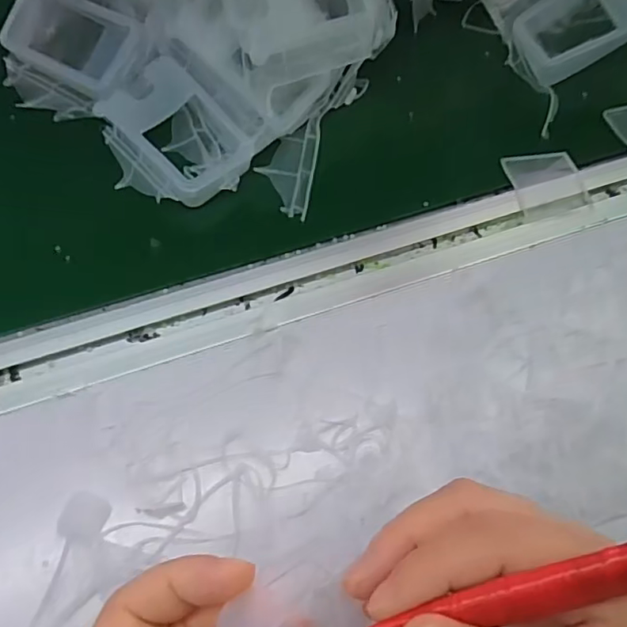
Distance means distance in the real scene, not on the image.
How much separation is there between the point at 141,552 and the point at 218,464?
5.0 centimetres

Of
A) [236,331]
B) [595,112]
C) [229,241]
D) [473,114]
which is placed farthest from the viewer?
[473,114]

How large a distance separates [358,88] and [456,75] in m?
0.102

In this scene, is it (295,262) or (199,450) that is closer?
(199,450)

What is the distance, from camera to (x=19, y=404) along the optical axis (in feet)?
0.917

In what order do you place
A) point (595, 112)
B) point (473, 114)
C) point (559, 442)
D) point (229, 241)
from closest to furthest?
point (559, 442), point (229, 241), point (595, 112), point (473, 114)

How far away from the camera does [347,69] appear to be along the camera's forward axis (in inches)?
14.86

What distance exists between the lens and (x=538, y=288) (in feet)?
1.044

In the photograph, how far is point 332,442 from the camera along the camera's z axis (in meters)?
0.275

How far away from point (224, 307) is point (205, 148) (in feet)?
0.373

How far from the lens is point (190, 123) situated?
37.1 cm

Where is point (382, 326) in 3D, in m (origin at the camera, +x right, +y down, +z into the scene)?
(0.037, 0.007, 0.301)

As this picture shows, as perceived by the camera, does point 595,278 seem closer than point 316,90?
Yes

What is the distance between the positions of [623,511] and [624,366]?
7.5 centimetres

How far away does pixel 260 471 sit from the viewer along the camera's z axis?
0.268m

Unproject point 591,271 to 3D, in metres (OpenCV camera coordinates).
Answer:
(0.161, -0.024, 0.324)

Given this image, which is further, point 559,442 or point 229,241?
point 229,241

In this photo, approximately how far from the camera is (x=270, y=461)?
0.270m

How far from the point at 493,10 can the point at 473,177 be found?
4.82 inches

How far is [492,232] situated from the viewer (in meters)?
0.340

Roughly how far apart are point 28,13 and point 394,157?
29.5cm

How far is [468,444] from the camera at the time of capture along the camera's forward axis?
0.269m

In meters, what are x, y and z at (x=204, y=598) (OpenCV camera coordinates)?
(-0.032, 0.083, 0.162)
